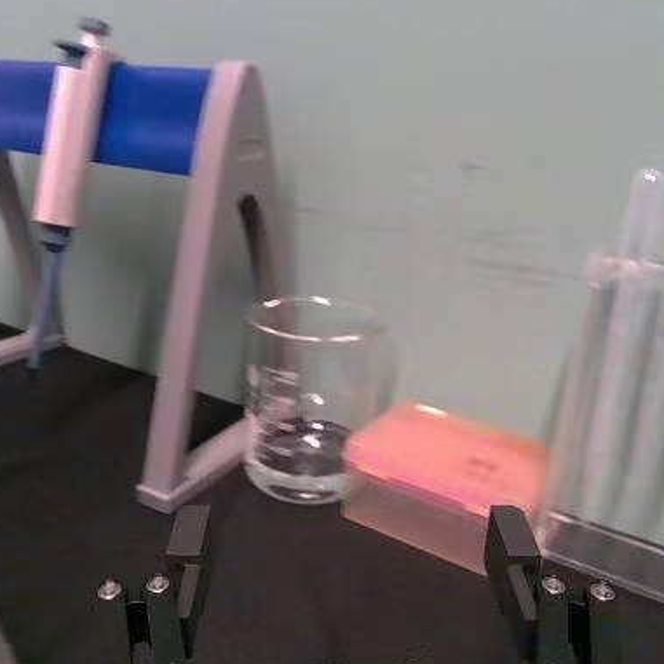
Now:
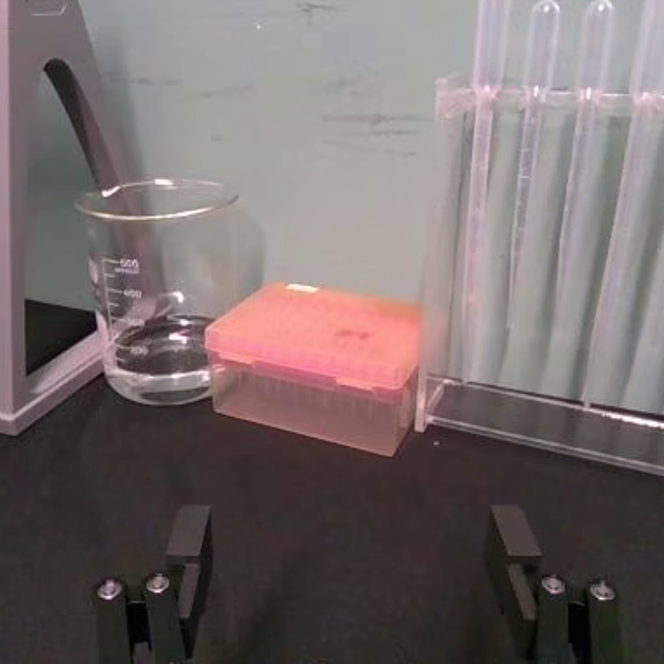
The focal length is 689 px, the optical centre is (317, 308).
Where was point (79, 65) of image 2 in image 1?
[265, 200]
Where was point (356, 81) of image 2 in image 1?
[505, 235]
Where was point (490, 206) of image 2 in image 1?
[621, 363]
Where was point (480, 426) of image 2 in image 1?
[591, 566]
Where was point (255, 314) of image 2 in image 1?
[390, 433]
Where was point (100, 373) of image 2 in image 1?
[240, 464]
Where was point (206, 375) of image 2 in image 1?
[336, 480]
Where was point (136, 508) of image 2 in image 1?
[276, 602]
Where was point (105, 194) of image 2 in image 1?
[267, 305]
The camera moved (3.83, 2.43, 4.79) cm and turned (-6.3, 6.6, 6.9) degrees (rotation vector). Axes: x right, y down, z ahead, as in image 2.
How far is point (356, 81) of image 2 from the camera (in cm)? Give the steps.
Match in image 1: (505, 235)
Lens distortion: small
With the camera's turn undone = (505, 235) rotated by (6.3, -6.6, -6.9) degrees = (410, 143)
Parallax in y = 143 - 81 = 62 px
Pixels from centre = 143 - 308 = -165 px
Depth = (focal length * move down - pixels from centre * move ahead) / parallax = (689 * 2.43 - (-165) * 4.79) / 62 = (1674.27 - (-790.35)) / 62 = 2464.62 / 62 = 39.8 cm
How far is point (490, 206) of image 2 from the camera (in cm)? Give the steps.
Match in image 1: (621, 363)
Lens distortion: small
With the camera's turn undone = (621, 363) rotated by (6.3, -6.6, -6.9) degrees = (530, 256)
Parallax in y = 256 - 206 = 50 px
Pixels from centre = 256 - 308 = -52 px
Depth = (focal length * move down - pixels from centre * move ahead) / parallax = (689 * 2.43 - (-52) * 4.79) / 50 = (1674.27 - (-249.08)) / 50 = 1923.35 / 50 = 38.5 cm
